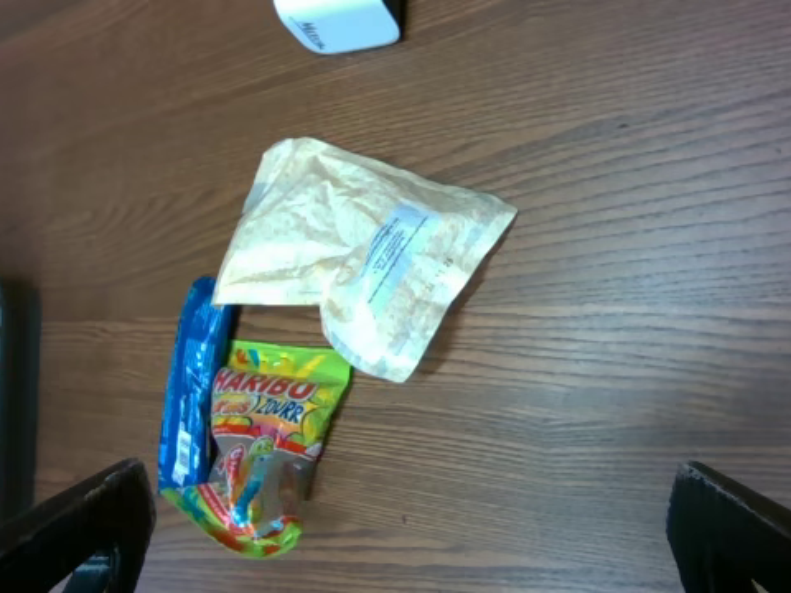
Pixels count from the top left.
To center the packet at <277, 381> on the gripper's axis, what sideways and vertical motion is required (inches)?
Shift 4.1 inches left and 6.5 inches down.

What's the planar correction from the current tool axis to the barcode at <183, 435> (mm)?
Go 196 millimetres left and 232 millimetres down.

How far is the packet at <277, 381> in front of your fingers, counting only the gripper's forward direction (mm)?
Roughly 281 millimetres.

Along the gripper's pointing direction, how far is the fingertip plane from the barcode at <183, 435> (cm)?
About 29.6 centimetres.

